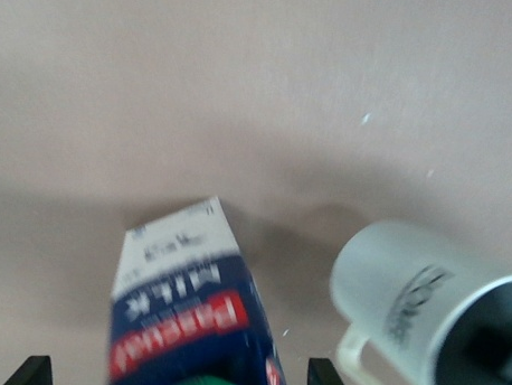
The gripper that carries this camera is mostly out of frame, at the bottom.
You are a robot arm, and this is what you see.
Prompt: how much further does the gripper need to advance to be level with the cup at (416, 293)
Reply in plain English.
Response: Roughly 0.066 meters ahead of the tips.

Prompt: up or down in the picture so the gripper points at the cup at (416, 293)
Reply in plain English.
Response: Go up to aim at the cup at (416, 293).

